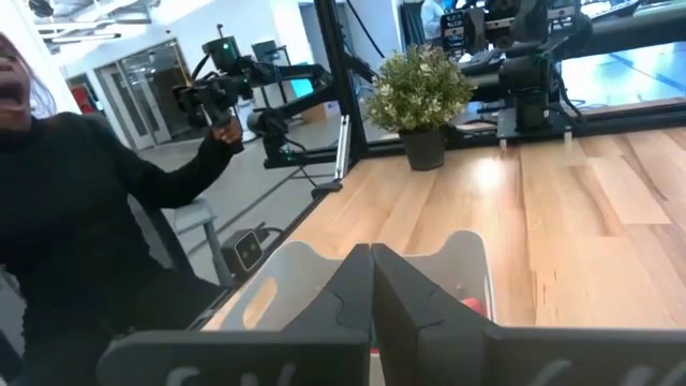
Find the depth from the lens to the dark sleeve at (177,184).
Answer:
78.7 centimeters
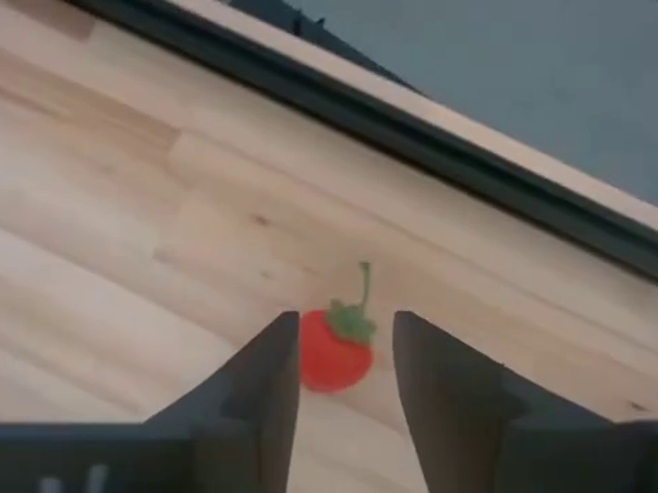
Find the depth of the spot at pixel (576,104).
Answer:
117.9 centimeters
